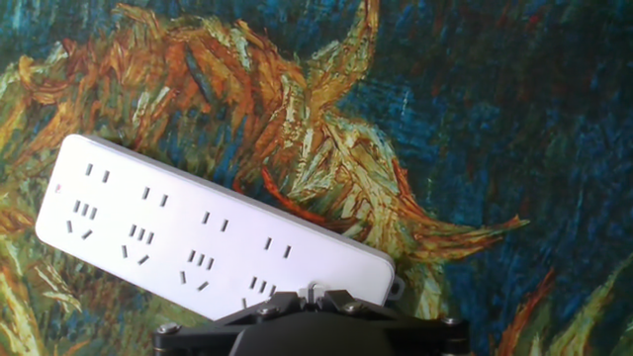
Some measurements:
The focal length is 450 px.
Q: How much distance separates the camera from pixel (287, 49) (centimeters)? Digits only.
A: 29.6
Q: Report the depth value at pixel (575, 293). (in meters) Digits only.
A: 0.266
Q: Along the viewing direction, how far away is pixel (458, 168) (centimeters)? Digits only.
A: 27.7
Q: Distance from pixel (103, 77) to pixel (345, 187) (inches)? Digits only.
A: 7.4
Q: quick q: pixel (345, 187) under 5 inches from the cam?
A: no
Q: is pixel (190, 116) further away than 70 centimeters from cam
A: no
